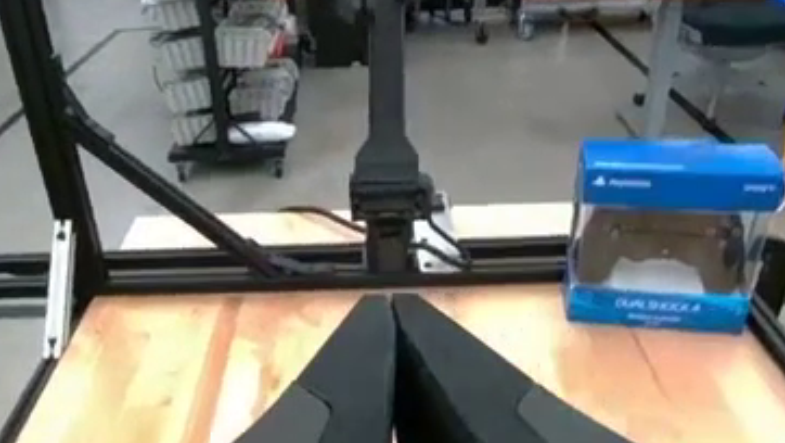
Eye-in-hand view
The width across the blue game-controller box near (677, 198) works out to 17 centimeters.
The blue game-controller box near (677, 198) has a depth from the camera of 64 centimeters.
